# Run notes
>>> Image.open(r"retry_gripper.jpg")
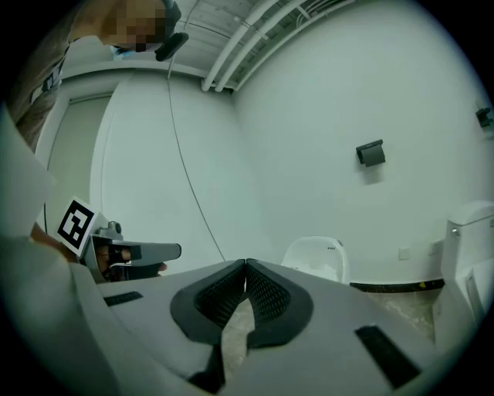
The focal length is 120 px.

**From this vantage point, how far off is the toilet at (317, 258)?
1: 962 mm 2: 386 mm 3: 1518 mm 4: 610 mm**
4

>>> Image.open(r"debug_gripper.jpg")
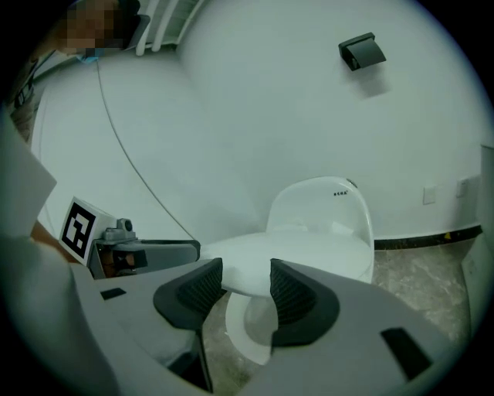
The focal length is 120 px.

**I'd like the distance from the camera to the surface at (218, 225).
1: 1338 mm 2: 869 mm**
2

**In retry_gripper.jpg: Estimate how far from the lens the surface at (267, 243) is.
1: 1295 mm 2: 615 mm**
1

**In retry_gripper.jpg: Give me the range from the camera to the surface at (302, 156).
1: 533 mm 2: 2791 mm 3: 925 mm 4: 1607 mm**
3

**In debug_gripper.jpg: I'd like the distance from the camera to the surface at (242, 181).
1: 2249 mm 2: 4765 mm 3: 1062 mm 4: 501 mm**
3

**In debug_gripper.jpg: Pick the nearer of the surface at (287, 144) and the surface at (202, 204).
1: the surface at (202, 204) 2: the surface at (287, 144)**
2

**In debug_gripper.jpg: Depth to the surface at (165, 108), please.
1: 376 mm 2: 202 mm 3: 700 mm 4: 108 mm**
3

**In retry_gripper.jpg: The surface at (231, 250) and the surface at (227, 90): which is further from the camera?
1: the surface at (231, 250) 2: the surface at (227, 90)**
2

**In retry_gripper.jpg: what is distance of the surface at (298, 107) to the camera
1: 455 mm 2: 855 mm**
2

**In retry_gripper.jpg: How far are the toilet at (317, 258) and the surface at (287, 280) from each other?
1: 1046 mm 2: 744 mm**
2

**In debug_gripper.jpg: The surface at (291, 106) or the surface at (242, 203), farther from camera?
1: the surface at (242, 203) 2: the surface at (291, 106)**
1

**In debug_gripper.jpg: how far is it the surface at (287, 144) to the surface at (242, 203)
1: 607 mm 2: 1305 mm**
1

